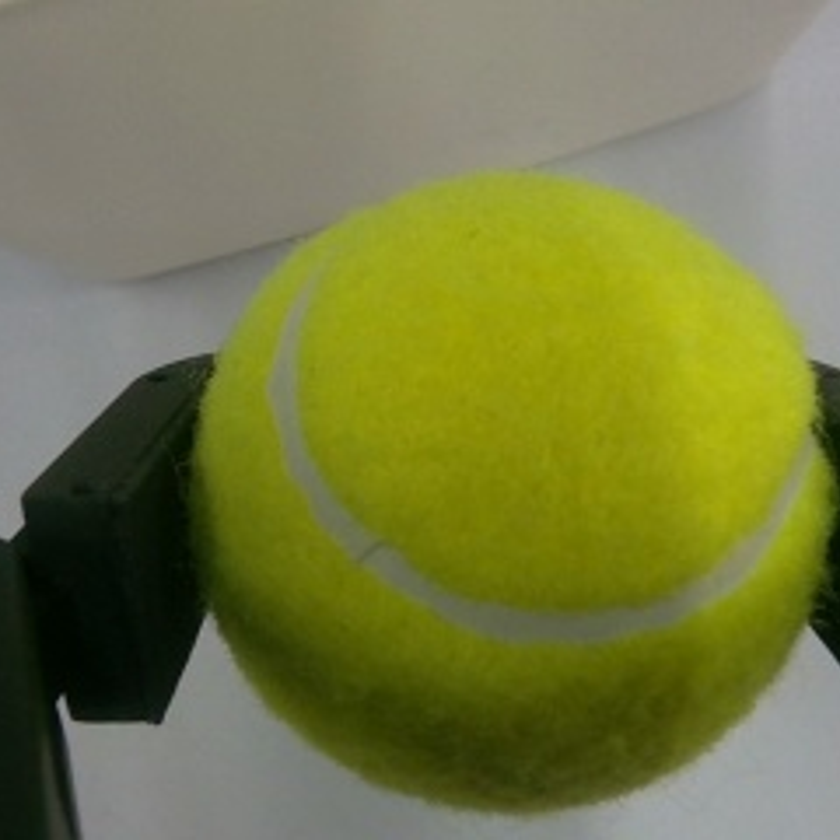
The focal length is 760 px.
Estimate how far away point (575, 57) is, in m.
0.165
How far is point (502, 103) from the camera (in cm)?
18.0
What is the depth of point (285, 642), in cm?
7.3
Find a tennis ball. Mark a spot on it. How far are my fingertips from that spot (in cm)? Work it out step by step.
Where the fingertips would meet: at (493, 463), depth ≈ 11.2 cm
Tennis ball: at (509, 488), depth ≈ 6.8 cm
Ahead = object depth - fingertip depth = 6.8 - 11.2 = -4.4 cm
Right of the fingertips ≈ -0.2 cm
Down from the fingertips ≈ 0.0 cm
Distance = √(ahead² + right² + down²) = √((-4.4)² + (-0.2)² + 0.0²) = 4.4 cm
